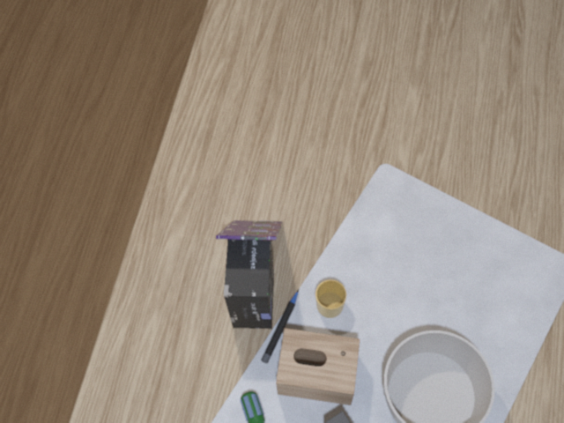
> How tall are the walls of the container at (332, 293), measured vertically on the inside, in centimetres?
3.7 cm.
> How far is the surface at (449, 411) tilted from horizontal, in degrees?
0 deg.
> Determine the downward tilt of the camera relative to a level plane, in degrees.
64 deg.
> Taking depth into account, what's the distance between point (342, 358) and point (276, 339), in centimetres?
10.1 cm.
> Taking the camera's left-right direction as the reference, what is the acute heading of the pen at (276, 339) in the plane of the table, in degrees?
65 deg.
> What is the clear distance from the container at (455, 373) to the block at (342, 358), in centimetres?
3.2 cm.
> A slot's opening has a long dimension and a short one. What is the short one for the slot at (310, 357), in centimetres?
1.9 cm.
